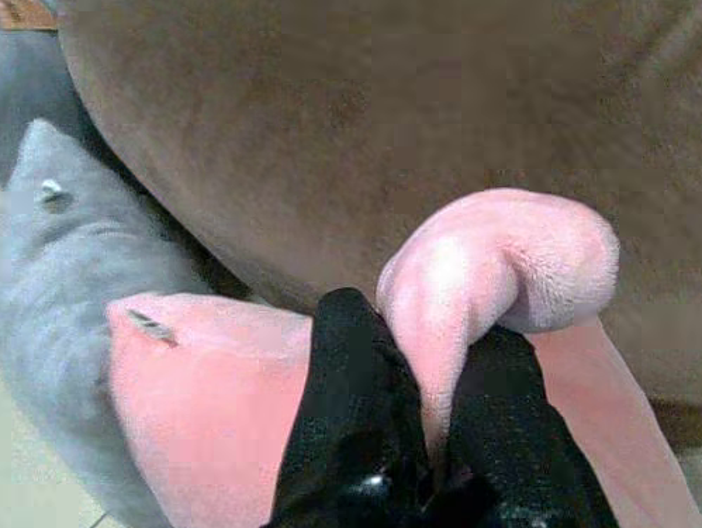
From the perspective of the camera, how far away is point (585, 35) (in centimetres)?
25.8

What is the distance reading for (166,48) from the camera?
1.156 feet

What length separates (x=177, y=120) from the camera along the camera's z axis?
1.091 ft

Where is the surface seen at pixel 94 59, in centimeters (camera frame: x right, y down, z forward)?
(-17.2, -13.7, 39.0)

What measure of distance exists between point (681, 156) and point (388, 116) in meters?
0.13

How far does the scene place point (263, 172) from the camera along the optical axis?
297 millimetres

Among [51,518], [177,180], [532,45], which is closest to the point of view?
[532,45]

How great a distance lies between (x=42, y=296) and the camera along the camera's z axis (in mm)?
341

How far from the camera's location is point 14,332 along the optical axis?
33.9cm

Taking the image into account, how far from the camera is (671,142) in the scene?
9.11 inches

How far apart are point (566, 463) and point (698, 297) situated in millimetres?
197

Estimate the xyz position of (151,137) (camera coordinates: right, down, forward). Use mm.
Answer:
(-118, -75, 343)

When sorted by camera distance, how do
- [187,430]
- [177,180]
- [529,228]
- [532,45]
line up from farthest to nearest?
[177,180] → [532,45] → [187,430] → [529,228]

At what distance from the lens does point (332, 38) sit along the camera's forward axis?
302 mm

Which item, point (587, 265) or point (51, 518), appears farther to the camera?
point (51, 518)

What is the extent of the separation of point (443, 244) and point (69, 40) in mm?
431

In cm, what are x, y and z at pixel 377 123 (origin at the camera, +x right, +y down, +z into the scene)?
(1.3, -6.8, 27.6)

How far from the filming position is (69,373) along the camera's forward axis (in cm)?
30.4

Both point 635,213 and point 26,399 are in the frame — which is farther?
point 26,399

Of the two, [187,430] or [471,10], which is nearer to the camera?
[187,430]

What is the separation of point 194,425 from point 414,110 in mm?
171

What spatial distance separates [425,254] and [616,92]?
0.697 ft
